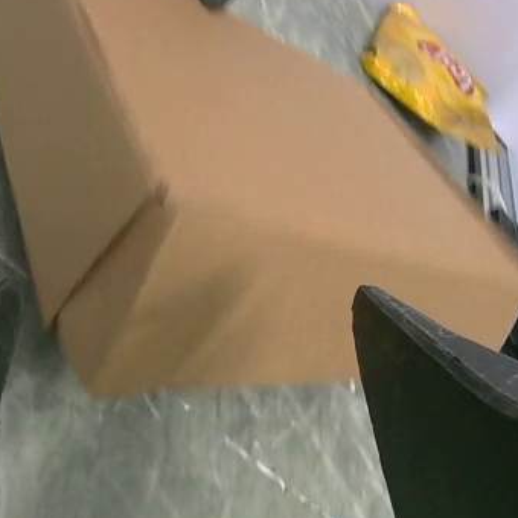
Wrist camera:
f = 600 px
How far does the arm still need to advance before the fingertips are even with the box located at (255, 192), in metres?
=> 0.044 m
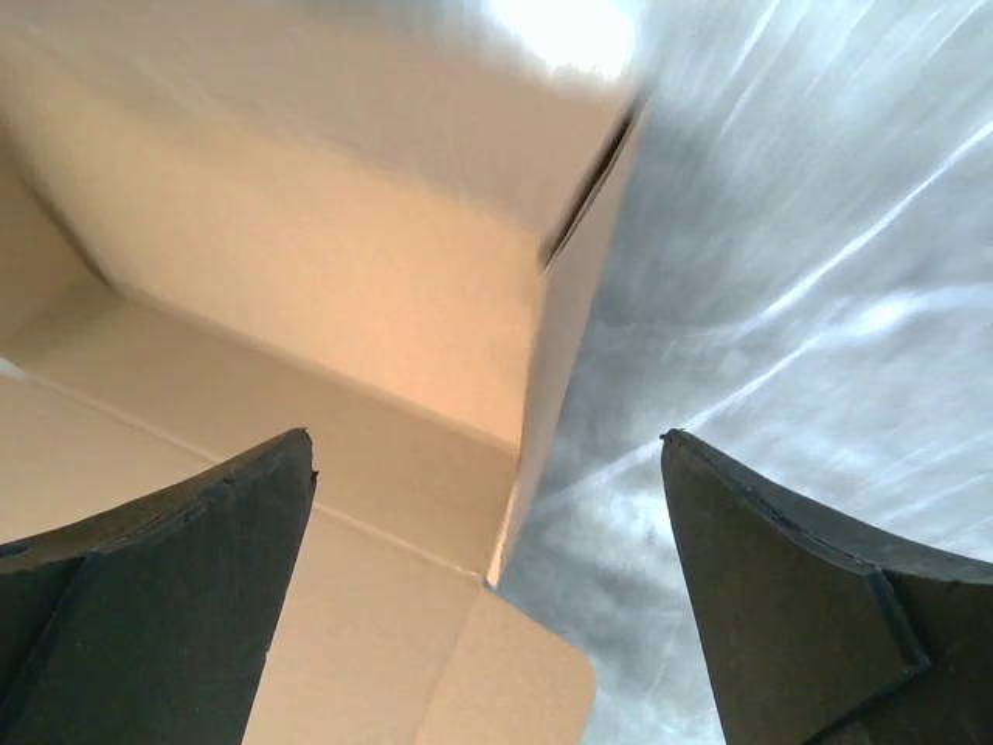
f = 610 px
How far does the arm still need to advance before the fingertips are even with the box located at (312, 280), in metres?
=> 0.106 m
